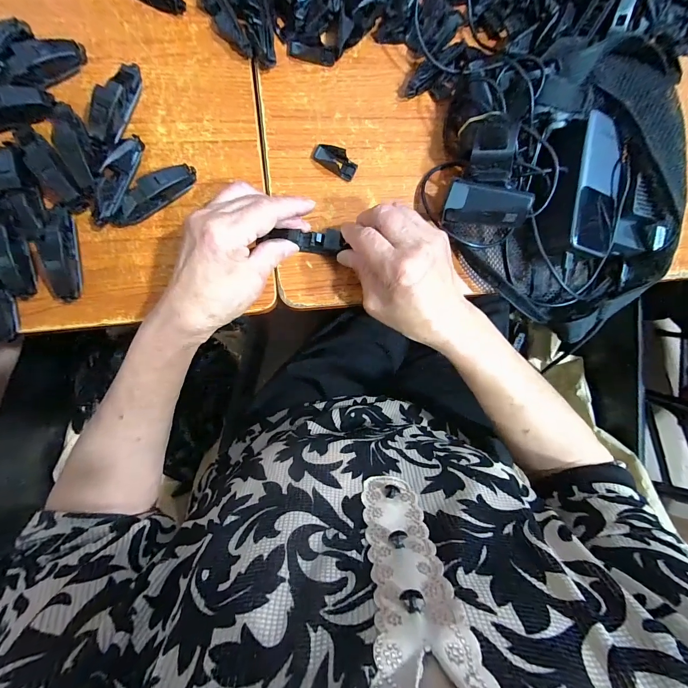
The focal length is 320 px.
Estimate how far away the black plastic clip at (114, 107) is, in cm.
27.6
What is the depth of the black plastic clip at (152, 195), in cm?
28.0
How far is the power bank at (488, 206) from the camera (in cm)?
29.6
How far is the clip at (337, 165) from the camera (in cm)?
30.8
